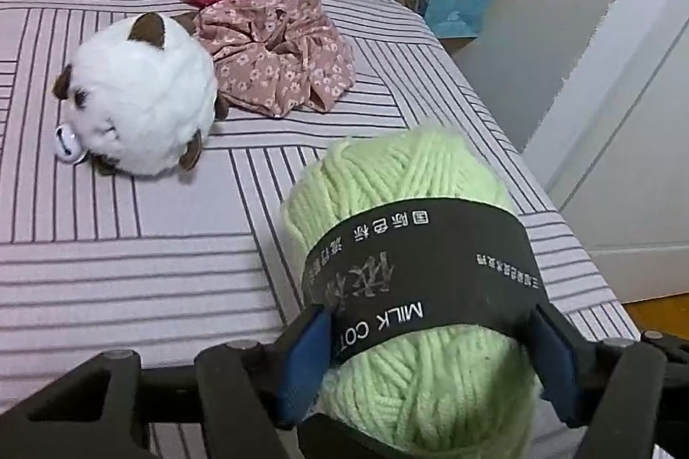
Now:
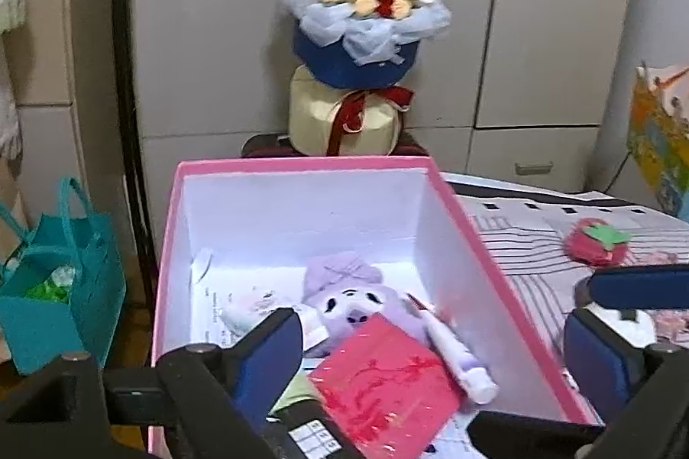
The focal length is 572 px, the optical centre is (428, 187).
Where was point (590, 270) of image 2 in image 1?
[191, 11]
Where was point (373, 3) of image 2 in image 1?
out of view
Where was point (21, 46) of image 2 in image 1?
out of view
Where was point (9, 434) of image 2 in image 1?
on the gripper
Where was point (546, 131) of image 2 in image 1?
out of view
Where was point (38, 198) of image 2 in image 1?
out of view
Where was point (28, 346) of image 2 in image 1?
out of view
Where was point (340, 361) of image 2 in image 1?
out of view
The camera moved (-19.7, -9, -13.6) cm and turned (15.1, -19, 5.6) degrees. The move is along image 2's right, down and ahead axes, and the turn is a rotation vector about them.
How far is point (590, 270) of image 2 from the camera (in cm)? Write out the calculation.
Same point in image 1: (191, 11)
Lens distortion: too large to triangulate
Depth by eye ≈ 55.2 cm
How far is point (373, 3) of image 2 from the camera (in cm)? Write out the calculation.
Same point in image 1: out of view, so can't triangulate
Depth by eye ≈ 79.7 cm
